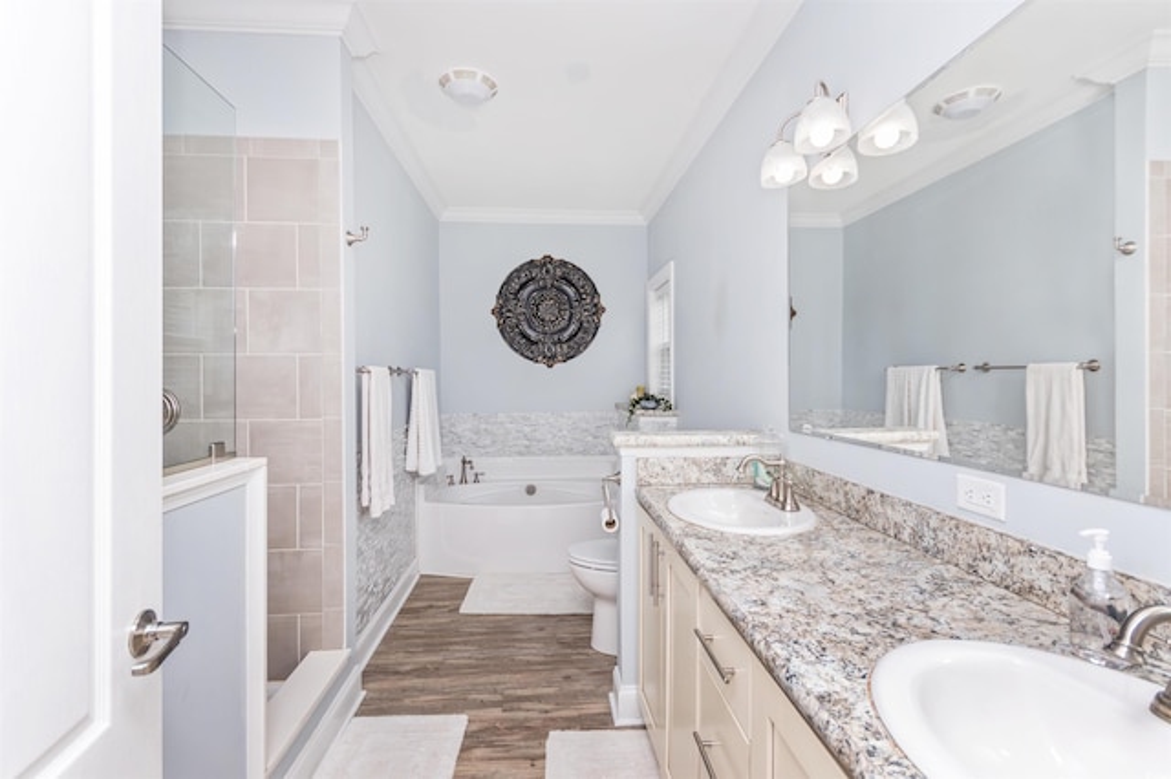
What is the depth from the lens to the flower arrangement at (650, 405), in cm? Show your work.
Edges: (626, 405), (673, 405)
Actual size across the view ≈ 32.3 cm
Size in pixels = 673 - 626 = 47 px
Focal length ≈ 520 px
Distance from the camera = focal length · actual size / size in pixels = 520 · 32.3 / 47 = 357.4 cm
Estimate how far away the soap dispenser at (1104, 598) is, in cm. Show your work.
Edges: (1100, 528), (1100, 665)
Actual size across the view ≈ 18.5 cm
Size in pixels = 665 - 528 = 137 px
Distance from the camera = focal length · actual size / size in pixels = 520 · 18.5 / 137 = 70.2 cm
